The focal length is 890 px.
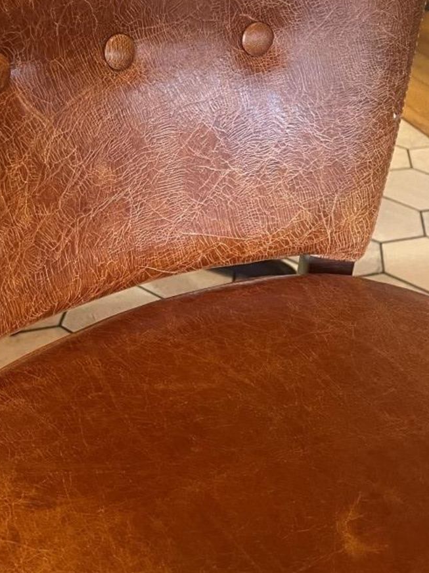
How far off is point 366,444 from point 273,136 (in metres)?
0.26

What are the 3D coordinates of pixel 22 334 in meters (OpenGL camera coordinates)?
(-0.33, -0.08, -1.51)

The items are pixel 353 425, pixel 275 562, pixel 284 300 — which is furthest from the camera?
pixel 284 300

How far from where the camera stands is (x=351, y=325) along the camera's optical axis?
2.51 feet

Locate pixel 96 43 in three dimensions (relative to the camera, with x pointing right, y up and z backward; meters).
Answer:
(-0.09, 0.18, -0.64)

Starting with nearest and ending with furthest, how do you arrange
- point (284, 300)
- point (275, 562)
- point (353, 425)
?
point (275, 562)
point (353, 425)
point (284, 300)

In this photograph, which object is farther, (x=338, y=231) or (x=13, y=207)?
(x=338, y=231)

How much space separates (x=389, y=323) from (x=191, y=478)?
0.25 metres

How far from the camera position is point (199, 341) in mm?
732

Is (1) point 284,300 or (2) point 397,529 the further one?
(1) point 284,300

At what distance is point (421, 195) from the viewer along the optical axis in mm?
2028

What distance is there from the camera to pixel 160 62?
26.5 inches

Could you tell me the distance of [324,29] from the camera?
72cm

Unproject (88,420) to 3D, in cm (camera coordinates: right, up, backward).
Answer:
(-9, -9, -65)

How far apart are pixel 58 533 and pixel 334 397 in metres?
0.24

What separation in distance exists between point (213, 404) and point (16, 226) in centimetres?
20

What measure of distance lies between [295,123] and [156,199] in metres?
0.14

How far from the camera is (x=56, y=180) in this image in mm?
648

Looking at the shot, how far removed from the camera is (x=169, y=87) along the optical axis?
27.1 inches

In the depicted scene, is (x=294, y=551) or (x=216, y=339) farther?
(x=216, y=339)

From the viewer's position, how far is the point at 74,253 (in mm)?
682

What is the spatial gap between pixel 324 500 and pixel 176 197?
10.3 inches

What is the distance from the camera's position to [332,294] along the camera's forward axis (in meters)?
0.81
